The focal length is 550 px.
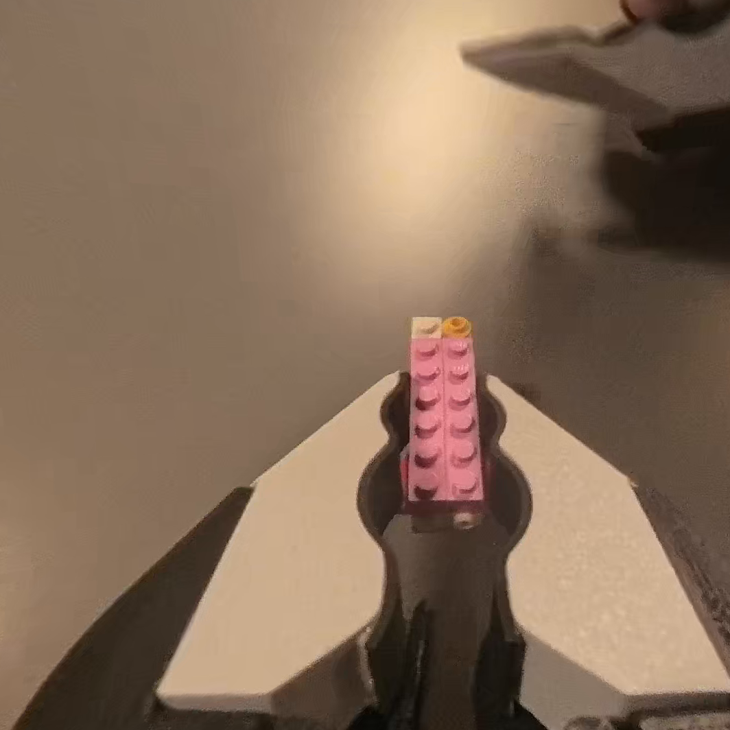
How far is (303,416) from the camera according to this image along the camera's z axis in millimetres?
170

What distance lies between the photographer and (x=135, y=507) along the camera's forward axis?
0.154 m

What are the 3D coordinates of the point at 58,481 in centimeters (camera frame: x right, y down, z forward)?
(-7.8, 3.2, 15.6)

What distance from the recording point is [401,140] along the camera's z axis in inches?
9.08

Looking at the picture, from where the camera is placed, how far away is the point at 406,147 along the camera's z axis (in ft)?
0.751

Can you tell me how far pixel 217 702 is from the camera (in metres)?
0.062

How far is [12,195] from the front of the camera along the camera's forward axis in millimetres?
201

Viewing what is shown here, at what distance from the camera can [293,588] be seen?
75mm

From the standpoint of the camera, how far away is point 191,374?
0.174m

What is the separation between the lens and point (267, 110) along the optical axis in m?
0.231

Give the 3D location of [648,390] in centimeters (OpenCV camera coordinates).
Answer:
(10.1, 1.0, 18.2)

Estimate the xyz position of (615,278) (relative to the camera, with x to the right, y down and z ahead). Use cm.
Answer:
(9.8, -3.2, 20.6)
